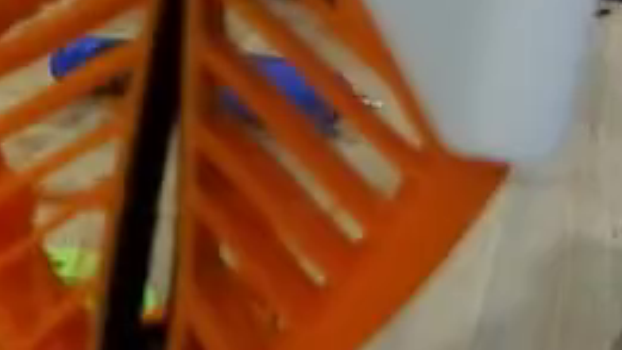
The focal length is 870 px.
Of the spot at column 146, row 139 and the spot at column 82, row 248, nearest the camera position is the spot at column 146, row 139.
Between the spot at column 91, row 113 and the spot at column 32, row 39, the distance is 48.6 cm.
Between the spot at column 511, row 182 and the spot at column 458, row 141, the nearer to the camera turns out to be the spot at column 458, row 141.
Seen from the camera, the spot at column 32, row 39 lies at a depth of 11.9 cm.
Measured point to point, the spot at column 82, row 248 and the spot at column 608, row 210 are 33.0 cm apart.
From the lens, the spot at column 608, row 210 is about 56.4 cm away.
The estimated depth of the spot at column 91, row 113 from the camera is 59.2 cm.
